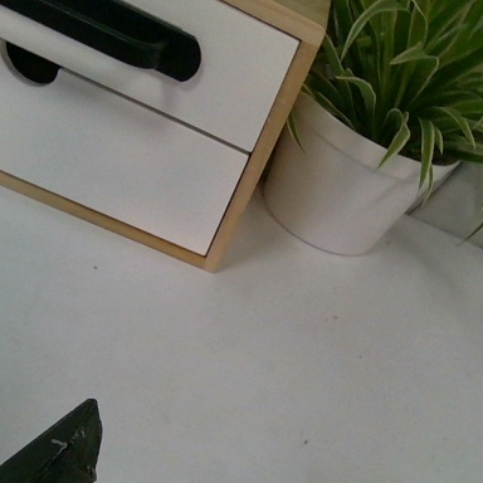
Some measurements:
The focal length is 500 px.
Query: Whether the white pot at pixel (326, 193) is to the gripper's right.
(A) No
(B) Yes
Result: (B) Yes
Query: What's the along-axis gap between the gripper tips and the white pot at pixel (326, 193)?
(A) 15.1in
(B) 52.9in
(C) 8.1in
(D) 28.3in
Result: (A) 15.1in
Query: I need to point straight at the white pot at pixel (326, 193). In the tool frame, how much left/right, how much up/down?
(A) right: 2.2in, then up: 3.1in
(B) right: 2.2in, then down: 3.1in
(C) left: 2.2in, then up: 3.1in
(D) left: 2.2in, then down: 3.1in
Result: (B) right: 2.2in, then down: 3.1in
